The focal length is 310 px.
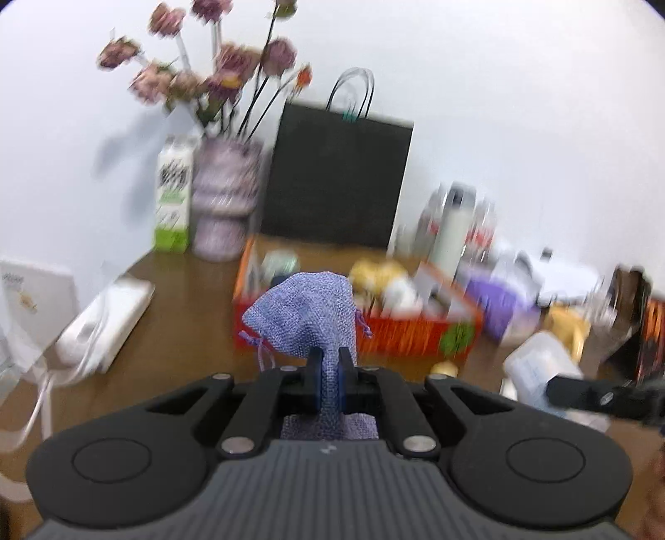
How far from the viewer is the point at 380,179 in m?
0.557

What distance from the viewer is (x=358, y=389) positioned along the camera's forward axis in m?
0.095

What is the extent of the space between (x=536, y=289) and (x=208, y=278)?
570mm

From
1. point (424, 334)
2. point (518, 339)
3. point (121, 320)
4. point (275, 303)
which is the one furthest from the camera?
point (518, 339)

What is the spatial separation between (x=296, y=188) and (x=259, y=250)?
0.136 meters

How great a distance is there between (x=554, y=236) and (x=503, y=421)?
970mm

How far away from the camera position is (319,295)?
5.66 inches

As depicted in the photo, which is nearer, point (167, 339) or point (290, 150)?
point (167, 339)

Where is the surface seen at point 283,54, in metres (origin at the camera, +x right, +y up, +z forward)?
(-0.074, 0.355, 0.397)

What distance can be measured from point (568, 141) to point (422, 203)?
545 mm

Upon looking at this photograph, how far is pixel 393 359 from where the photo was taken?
0.377 meters

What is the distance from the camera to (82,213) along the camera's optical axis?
0.607 m

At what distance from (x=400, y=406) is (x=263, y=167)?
60.2 cm

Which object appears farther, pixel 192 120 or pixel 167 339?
pixel 192 120

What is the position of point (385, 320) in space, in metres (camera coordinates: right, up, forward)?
(0.063, -0.050, 0.350)

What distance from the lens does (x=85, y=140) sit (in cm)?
54.0

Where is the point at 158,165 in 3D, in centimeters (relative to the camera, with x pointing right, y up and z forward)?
(-33.2, 21.6, 50.7)

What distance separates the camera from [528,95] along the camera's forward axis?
59.8 centimetres

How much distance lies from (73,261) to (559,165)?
4.643 ft

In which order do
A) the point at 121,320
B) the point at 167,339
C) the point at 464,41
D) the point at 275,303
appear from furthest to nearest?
the point at 464,41 > the point at 167,339 > the point at 121,320 > the point at 275,303

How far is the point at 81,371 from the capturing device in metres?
0.221

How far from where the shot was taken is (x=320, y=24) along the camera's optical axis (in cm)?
51.1

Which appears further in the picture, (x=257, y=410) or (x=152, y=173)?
(x=152, y=173)
